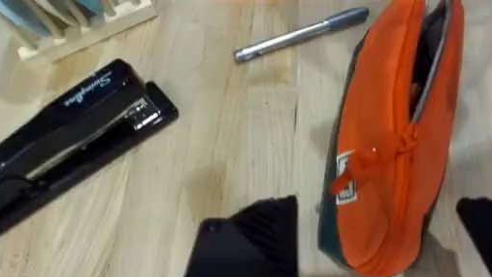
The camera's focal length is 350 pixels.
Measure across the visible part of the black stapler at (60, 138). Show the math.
True size ≈ 6.3 cm
Edges: (42, 110), (86, 177)
Size in the image = √((86 − 42)² + (177 − 110)²) = 80 px
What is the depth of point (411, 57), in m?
0.227
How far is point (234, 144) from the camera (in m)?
0.307
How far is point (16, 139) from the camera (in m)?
0.244
